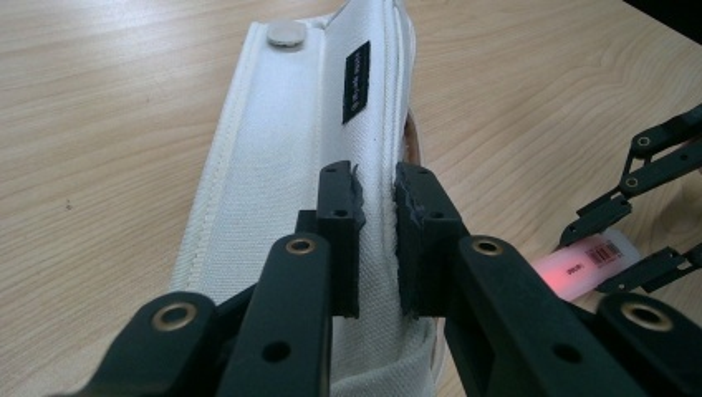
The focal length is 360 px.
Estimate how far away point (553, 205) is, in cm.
23.2
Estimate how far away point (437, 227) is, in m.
0.082
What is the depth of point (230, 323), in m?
0.068
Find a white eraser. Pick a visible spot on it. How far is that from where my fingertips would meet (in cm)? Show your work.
Where the fingertips would meet: at (383, 205), depth: about 11.2 cm
White eraser: at (583, 263), depth: about 19.3 cm
Ahead = object depth - fingertip depth = 19.3 - 11.2 = 8.1 cm
Right of the fingertips: about 11.6 cm
Down from the fingertips: about 3.3 cm
Straight-line distance = sqrt(ahead^2 + right^2 + down^2) = sqrt(8.1^2 + 11.6^2 + 3.3^2) = 14.5 cm
